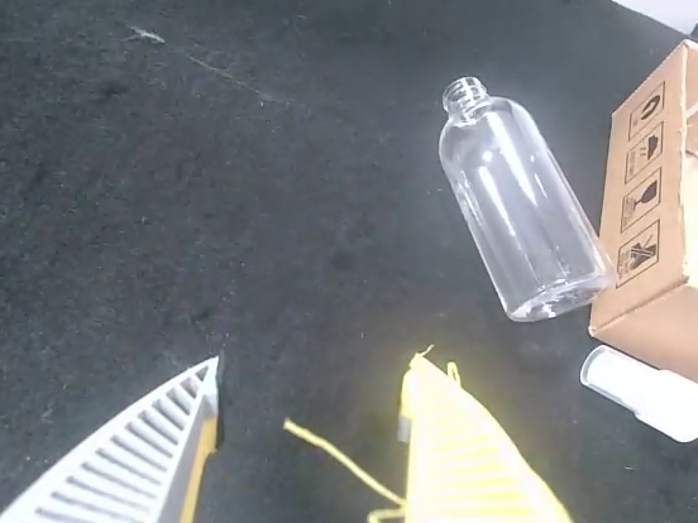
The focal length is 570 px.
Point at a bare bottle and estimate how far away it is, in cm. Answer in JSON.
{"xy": [524, 214], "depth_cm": 21.9}
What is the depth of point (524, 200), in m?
0.22
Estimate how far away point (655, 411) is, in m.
0.21
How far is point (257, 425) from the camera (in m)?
0.20
